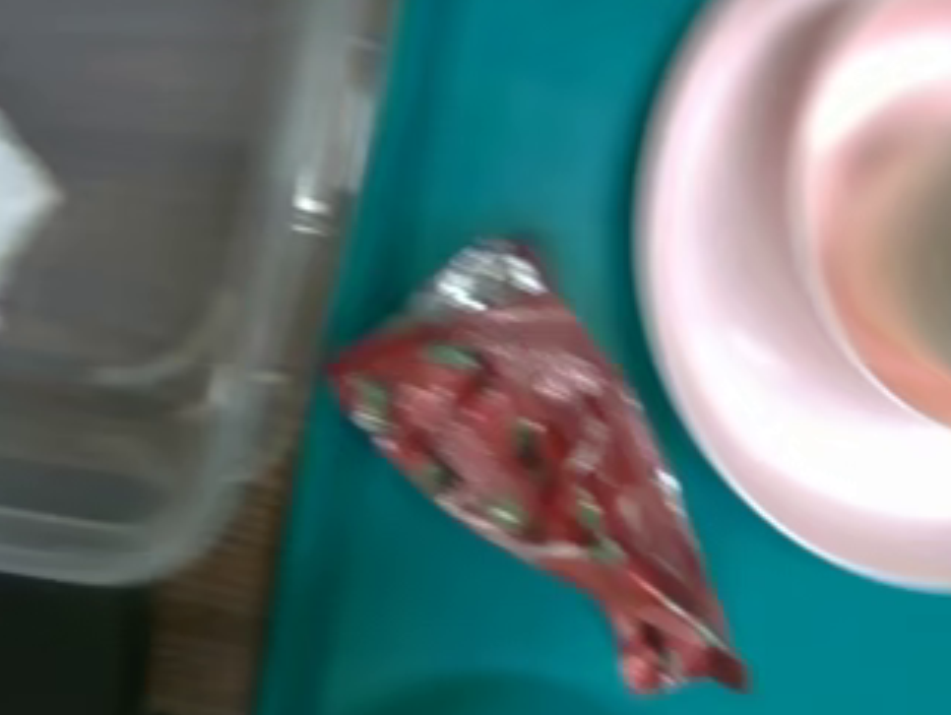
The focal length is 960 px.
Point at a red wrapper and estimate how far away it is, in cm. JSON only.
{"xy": [485, 394], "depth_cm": 23.2}
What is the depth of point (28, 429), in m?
0.243
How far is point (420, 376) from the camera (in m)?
0.228
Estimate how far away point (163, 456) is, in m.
0.247
